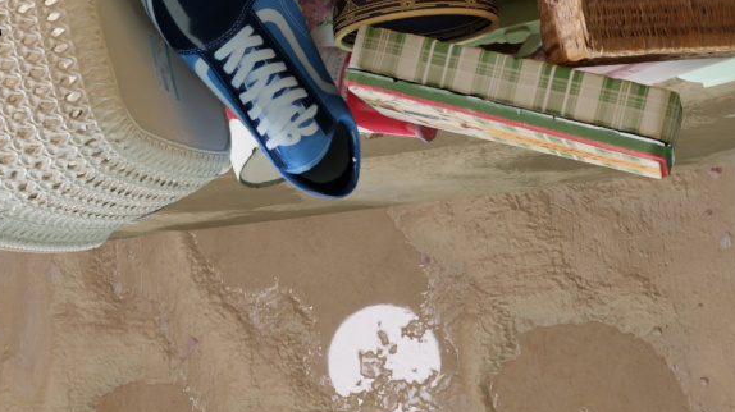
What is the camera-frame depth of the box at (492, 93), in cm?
75.0
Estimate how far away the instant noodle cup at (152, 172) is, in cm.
114.1
